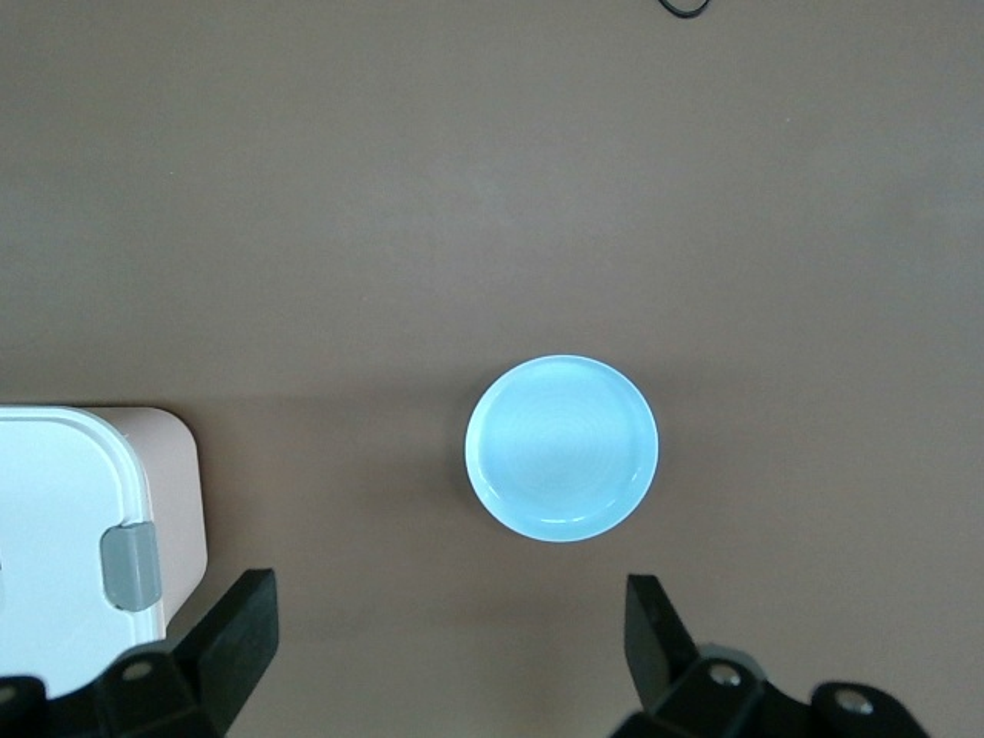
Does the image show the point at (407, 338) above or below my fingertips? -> above
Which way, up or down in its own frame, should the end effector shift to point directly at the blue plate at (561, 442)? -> down
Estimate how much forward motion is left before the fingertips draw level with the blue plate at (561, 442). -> ~16.6 inches
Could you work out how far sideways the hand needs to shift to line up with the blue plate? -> 3.2 inches to the right
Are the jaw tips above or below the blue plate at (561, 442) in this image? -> below
